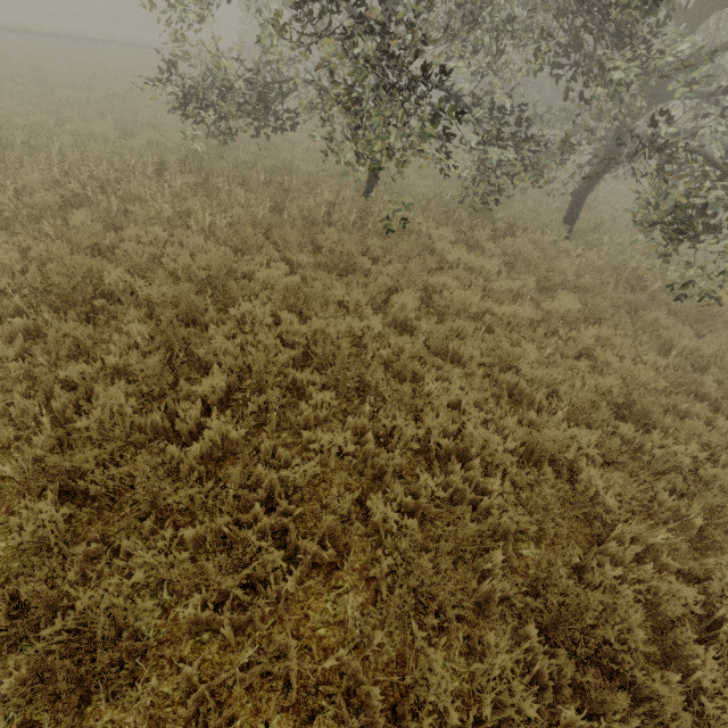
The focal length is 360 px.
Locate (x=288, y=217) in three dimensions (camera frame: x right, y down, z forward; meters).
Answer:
(-1.68, -3.25, 8.09)

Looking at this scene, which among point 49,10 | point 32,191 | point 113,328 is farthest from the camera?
point 49,10

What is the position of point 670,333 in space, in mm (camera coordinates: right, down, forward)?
(5800, -570, 6887)

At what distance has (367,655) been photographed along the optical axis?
290 centimetres

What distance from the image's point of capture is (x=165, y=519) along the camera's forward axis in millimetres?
3432

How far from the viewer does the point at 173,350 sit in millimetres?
4750

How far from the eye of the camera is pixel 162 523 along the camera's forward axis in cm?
340

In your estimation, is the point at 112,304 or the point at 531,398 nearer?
the point at 531,398

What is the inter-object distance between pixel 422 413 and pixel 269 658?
2775mm

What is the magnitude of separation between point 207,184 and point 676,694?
11291 millimetres

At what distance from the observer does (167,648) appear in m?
2.74

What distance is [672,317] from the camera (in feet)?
25.6

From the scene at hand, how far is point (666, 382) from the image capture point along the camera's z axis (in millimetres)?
5957

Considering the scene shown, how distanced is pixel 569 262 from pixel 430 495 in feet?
25.4

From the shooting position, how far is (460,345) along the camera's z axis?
5.90m

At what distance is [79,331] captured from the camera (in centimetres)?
447

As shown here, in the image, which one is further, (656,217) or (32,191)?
(32,191)

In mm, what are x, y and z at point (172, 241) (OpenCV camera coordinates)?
(-3604, -2299, 6844)

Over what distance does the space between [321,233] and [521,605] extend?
25.7ft

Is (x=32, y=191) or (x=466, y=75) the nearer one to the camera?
(x=32, y=191)

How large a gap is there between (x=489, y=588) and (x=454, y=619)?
0.42 metres

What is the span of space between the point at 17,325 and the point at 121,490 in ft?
10.1

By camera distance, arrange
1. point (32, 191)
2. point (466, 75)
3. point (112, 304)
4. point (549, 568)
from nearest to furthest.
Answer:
point (549, 568), point (112, 304), point (32, 191), point (466, 75)
